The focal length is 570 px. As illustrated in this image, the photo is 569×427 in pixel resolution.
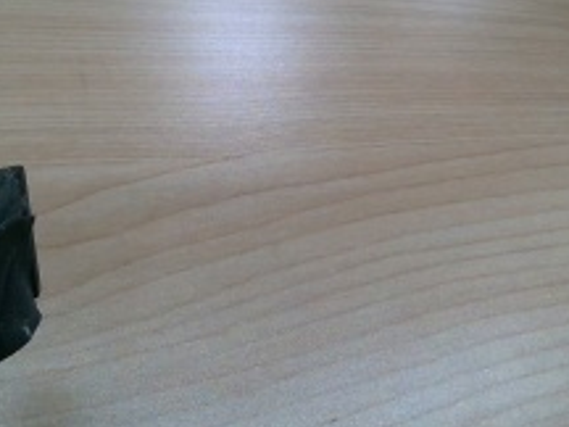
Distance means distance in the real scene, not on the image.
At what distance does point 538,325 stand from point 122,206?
108mm

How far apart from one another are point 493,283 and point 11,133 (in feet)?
0.441

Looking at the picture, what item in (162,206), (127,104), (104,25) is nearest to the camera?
(162,206)

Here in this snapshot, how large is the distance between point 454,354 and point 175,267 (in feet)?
0.223

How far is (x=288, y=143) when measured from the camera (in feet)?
0.556

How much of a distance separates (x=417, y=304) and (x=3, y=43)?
0.145 m

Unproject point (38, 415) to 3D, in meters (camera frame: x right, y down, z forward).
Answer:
(-0.047, 0.038, 0.108)

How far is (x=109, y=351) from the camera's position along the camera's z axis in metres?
0.119

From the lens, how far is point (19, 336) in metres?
0.082

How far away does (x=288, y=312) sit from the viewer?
134mm

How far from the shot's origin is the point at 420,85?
0.202m

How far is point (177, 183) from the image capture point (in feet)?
0.497

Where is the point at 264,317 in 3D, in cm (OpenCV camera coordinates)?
(-0.5, 2.4, 13.2)

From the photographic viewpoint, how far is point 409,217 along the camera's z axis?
6.34 inches

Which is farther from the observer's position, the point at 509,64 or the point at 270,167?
the point at 509,64

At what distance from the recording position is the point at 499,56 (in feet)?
0.739

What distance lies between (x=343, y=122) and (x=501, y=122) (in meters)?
0.058

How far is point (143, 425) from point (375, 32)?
166 mm

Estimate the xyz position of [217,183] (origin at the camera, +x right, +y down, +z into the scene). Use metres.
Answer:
(-0.018, -0.008, 0.154)

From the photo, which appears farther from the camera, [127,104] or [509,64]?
[509,64]

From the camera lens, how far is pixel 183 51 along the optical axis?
18.7 cm

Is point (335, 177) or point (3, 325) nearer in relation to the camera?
point (3, 325)

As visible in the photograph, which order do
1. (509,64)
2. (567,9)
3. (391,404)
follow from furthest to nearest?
(567,9) > (509,64) > (391,404)
